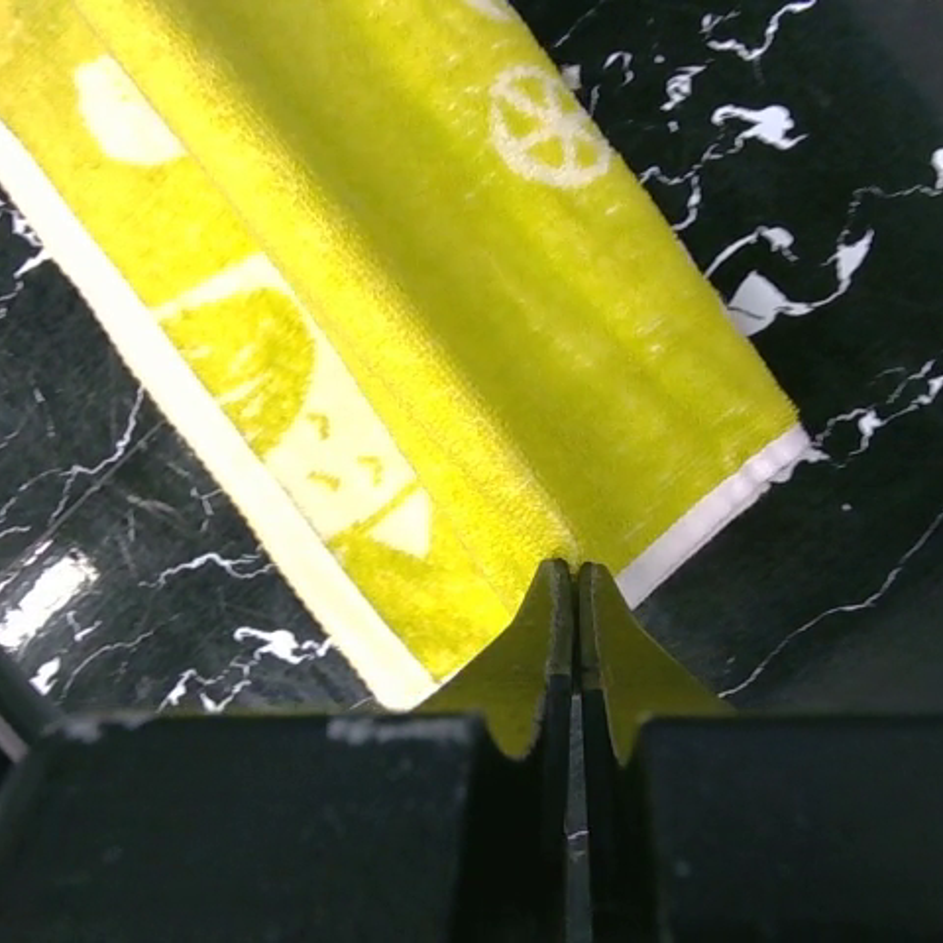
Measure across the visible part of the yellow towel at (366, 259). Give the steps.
Actual size: about 14.8 cm
Endpoints: (166, 410), (576, 102)
Apparent size = sqrt((576 - 166)^2 + (410 - 102)^2) = 513 px
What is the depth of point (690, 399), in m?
0.204
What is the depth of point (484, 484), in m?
0.166
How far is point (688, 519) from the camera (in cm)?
20.7
